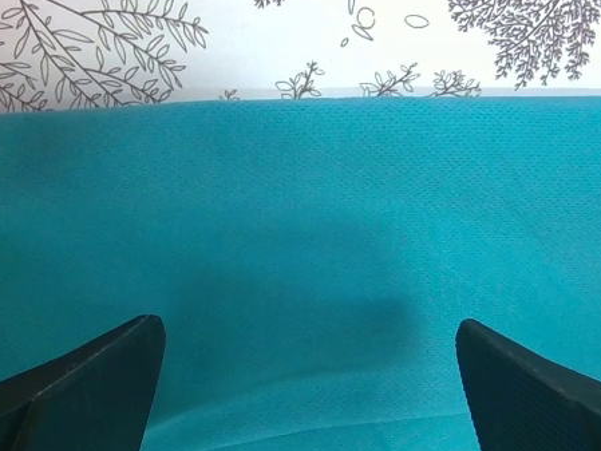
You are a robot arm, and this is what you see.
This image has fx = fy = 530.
Q: So how far away from us is the spot at pixel [400, 254] in this picture? Reply in plain English.
A: The camera is 0.166 m from the spot at pixel [400, 254].
Q: Next, the distance between the spot at pixel [149, 258] and the spot at pixel [408, 170]. Reply in plain English.
A: I'd say 0.081 m.
Q: Are the camera and the spot at pixel [149, 258] separated by more than 0.06 m?
A: yes
Q: Answer this for the image: the spot at pixel [80, 253] closer to the camera than the spot at pixel [530, 43]?
A: yes
Q: Could you estimate how far the spot at pixel [169, 0] is from the camera? Reply in plain English.
A: Roughly 0.150 m from the viewpoint.
Q: distance camera the spot at pixel [408, 170]
Reply in plain English.
A: I'd estimate 0.161 m.
Q: Judging from the image, how far is the spot at pixel [80, 253] from the spot at pixel [169, 0]? Reply in plain English.
A: Around 0.074 m, point to point.
